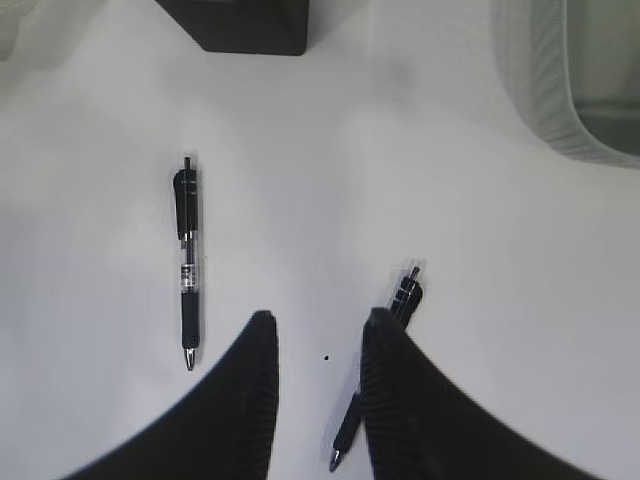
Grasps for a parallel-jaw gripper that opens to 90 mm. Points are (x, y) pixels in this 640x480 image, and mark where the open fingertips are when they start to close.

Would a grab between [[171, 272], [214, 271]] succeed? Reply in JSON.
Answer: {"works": true}

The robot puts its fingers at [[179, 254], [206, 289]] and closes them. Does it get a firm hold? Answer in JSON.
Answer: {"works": false, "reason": "slips"}

